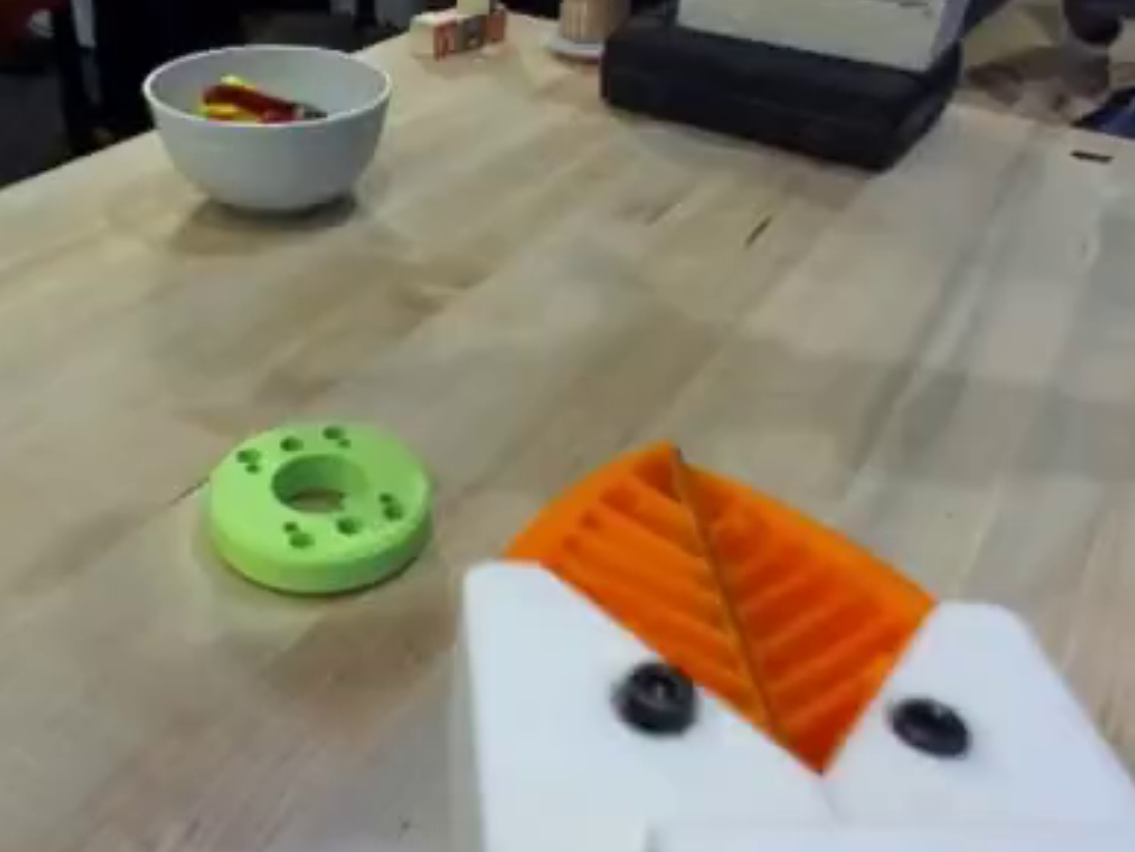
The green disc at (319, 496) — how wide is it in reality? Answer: 8.6 cm
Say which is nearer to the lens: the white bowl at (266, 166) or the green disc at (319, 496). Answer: the green disc
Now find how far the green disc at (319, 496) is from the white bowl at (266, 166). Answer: 25.6 cm
